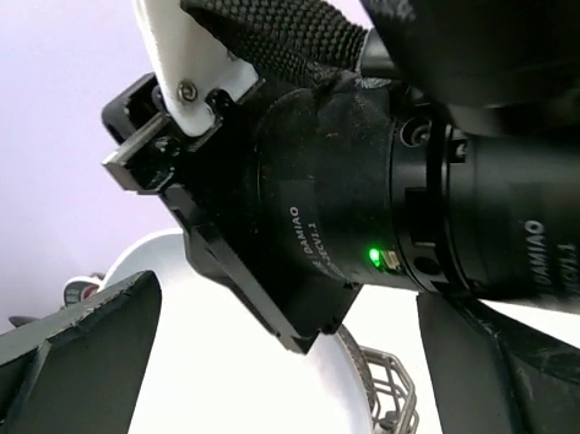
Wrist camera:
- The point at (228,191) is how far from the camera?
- 126 millimetres
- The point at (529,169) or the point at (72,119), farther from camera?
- the point at (72,119)
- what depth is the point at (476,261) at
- 94 millimetres
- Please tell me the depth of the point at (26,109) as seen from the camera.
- 564 millimetres
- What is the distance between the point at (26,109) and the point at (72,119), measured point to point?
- 58 millimetres
